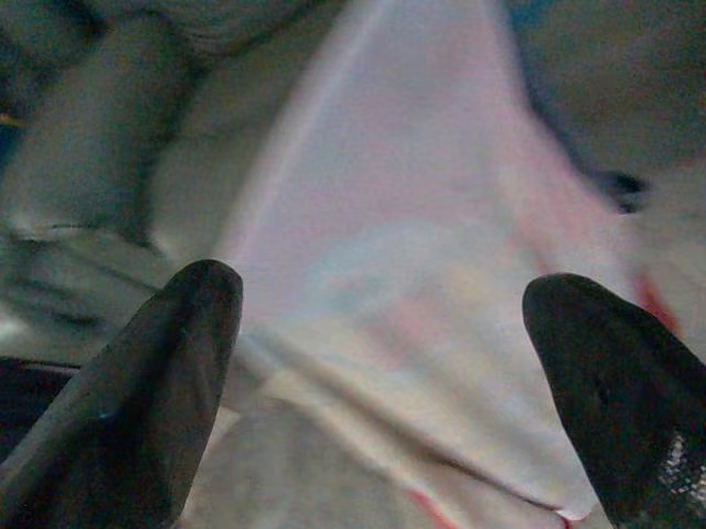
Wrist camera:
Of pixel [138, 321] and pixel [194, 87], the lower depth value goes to pixel [138, 321].
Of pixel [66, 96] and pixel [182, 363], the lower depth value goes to pixel [182, 363].
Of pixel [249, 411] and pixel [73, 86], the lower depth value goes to pixel [73, 86].
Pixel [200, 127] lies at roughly 75.4 centimetres from the camera.
